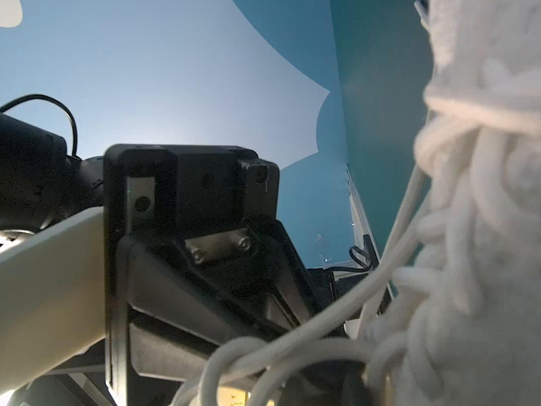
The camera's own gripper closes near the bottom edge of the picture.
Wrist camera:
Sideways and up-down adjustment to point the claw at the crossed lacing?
The planar move that aligns the end effector with the crossed lacing is 0.032m to the right and 0.077m up.

